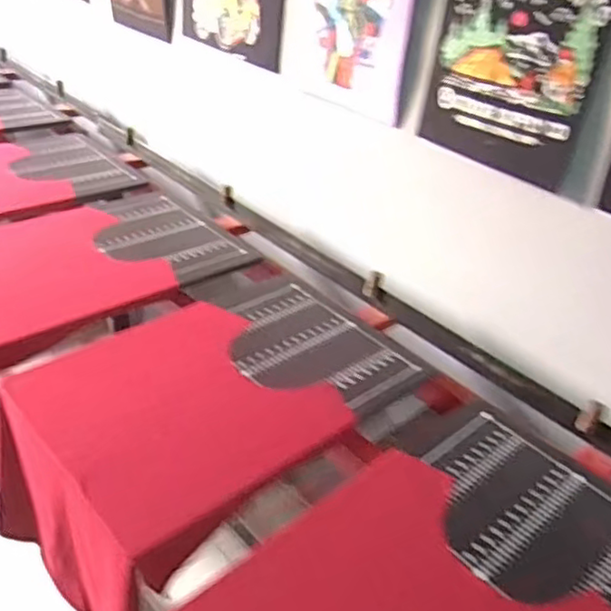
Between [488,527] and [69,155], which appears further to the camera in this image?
[69,155]

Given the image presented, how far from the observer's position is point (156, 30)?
195.3 centimetres

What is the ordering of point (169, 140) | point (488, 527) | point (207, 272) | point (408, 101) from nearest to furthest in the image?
1. point (488, 527)
2. point (408, 101)
3. point (207, 272)
4. point (169, 140)

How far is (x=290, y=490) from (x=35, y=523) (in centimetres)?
109.6

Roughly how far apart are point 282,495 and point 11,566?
801mm

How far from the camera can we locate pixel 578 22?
991mm

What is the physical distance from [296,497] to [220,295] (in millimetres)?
895

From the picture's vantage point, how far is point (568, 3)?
0.993m

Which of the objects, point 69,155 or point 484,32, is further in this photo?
point 69,155

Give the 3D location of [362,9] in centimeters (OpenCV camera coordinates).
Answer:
(11.5, -60.0, 129.7)

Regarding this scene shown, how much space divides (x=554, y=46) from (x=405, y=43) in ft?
1.073

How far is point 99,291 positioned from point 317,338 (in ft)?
1.473

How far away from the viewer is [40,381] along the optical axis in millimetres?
1032

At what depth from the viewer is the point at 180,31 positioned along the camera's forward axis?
6.095 ft

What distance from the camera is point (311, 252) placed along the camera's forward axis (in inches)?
59.50

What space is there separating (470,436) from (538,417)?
0.160 metres

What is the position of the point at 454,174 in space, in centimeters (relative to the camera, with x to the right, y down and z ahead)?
(30.1, -26.5, 130.5)

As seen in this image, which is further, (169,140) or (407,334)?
(169,140)

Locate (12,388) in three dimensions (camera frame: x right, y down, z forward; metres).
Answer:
(-0.456, 0.128, 1.023)

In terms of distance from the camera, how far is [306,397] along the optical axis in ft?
3.560

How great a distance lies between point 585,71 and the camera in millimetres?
1001

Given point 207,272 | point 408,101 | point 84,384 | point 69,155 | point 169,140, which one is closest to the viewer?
point 84,384

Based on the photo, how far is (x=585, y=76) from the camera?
1000 mm
